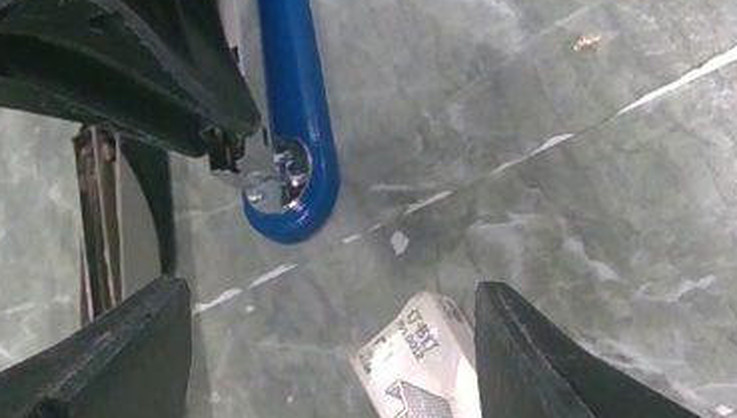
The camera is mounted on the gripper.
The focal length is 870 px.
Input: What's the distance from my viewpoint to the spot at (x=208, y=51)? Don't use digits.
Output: Twenty-five centimetres.
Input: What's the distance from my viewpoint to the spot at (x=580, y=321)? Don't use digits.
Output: Twenty-three centimetres.
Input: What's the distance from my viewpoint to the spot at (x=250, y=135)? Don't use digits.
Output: Twenty-six centimetres.
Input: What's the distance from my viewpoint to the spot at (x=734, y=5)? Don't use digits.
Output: Twenty-three centimetres.
